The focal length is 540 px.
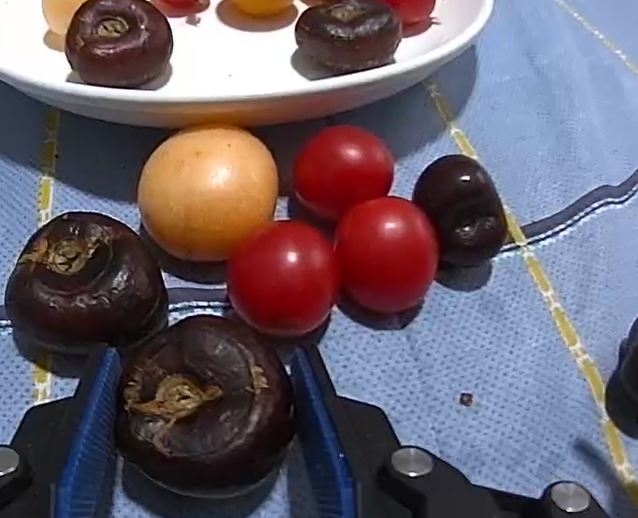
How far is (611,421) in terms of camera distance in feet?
0.46

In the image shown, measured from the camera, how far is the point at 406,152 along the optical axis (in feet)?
0.65

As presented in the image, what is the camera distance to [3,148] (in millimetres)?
181

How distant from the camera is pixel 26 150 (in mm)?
180

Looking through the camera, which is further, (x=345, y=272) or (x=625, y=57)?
(x=625, y=57)

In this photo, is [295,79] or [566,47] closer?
[295,79]

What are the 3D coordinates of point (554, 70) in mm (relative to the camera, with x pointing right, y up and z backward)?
(120, 88, -238)

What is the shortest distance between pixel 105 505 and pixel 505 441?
10.4 cm

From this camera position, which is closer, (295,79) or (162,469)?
(162,469)

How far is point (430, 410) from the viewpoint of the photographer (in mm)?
141

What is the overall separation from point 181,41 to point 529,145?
0.15 meters

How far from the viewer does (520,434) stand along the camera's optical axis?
0.451ft

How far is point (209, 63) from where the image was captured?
20.8cm

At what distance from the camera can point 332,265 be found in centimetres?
14.1

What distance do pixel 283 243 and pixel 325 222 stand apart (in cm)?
3.8

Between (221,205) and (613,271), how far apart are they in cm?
13.7

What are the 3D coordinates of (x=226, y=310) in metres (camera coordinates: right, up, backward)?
(-0.026, -0.015, -0.152)
